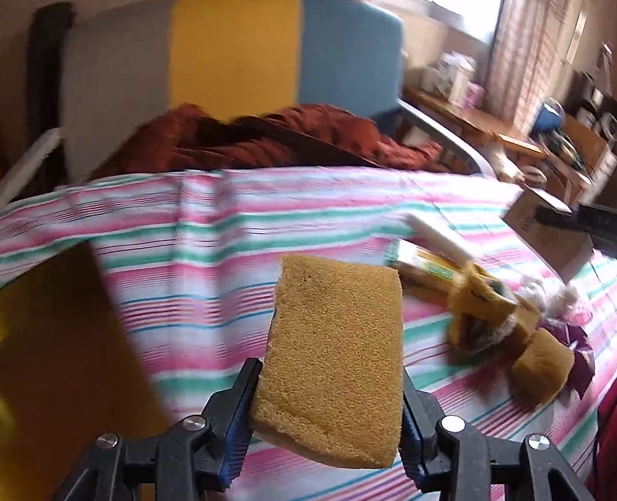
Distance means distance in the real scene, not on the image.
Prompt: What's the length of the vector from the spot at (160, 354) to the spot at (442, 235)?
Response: Around 310 mm.

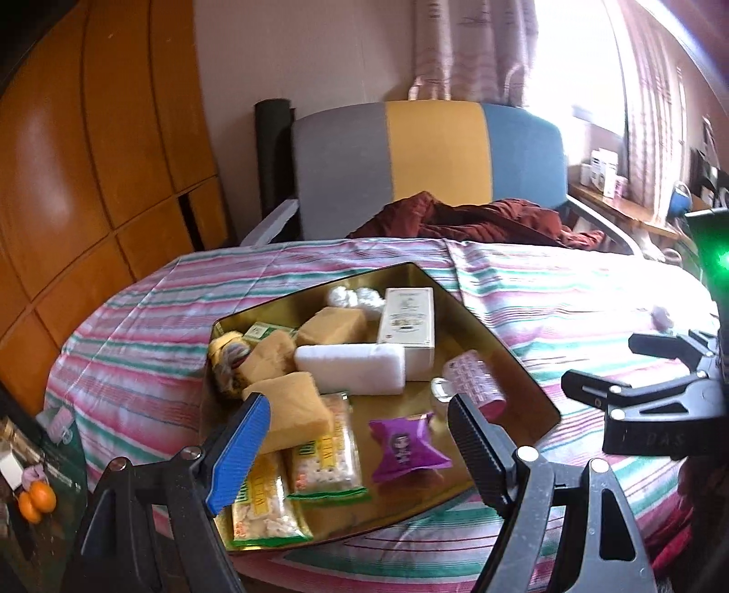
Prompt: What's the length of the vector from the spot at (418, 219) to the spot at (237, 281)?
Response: Around 436 mm.

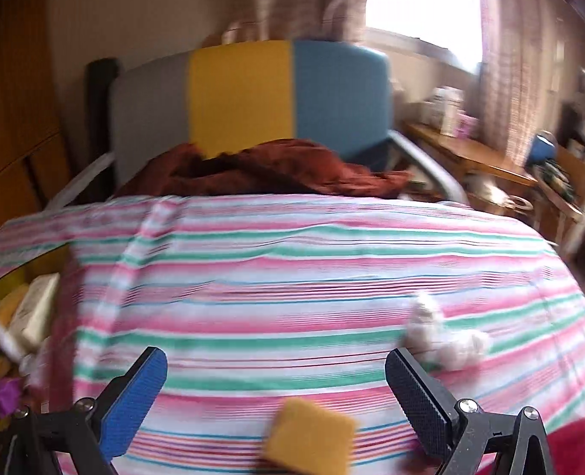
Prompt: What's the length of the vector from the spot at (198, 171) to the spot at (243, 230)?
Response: Around 297 mm.

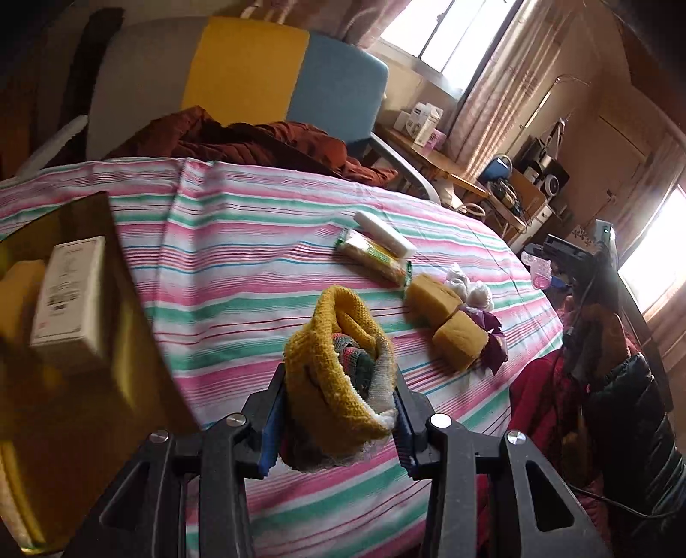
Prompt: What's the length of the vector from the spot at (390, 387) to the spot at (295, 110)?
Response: Around 990 mm.

